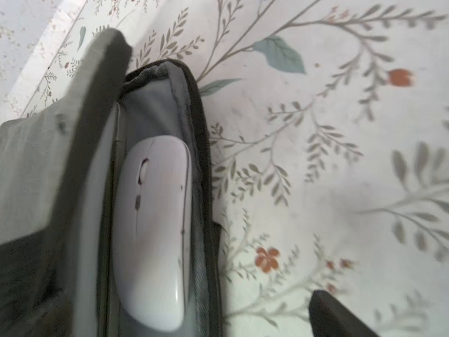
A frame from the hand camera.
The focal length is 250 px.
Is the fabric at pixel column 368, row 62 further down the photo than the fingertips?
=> No.
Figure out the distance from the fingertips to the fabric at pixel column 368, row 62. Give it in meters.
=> The gap is 0.138 m.
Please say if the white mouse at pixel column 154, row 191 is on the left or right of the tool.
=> The white mouse at pixel column 154, row 191? left.
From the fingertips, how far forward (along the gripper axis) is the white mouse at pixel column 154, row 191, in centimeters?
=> 6.9 cm more.
